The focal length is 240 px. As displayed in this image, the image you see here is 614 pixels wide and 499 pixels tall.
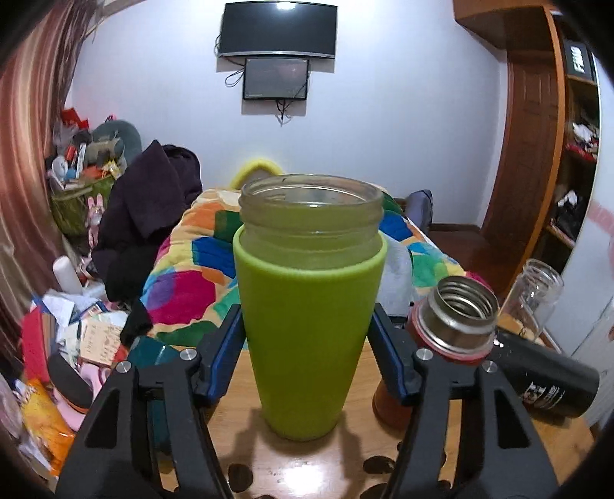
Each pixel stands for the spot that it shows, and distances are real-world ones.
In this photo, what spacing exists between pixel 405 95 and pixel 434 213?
108.6 cm

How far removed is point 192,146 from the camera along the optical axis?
136.3 centimetres

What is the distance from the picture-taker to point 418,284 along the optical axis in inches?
19.44

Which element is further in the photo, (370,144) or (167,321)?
(370,144)

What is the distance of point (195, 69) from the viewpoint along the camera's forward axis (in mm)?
1084

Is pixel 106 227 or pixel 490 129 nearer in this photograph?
pixel 106 227

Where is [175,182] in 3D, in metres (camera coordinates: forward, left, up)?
(0.673, 0.437, 0.218)

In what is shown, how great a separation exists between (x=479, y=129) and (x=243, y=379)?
96.43 inches

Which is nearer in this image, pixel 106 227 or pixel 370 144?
pixel 106 227

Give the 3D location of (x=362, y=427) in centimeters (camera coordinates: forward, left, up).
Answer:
(15.0, -4.5, -14.9)

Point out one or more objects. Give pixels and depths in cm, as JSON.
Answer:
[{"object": "patchwork quilt", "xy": [184, 276], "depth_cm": 43.7}, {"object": "green cup", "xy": [309, 330], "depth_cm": 7.8}]

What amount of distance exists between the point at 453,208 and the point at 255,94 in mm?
1960

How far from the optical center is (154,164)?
0.632m

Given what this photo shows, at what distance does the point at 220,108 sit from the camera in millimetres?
1271

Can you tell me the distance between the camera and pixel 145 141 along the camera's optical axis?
1.257m

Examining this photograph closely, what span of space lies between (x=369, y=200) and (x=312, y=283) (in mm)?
31

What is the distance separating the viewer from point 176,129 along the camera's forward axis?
1276mm

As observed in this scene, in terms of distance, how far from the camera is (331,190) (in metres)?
0.085
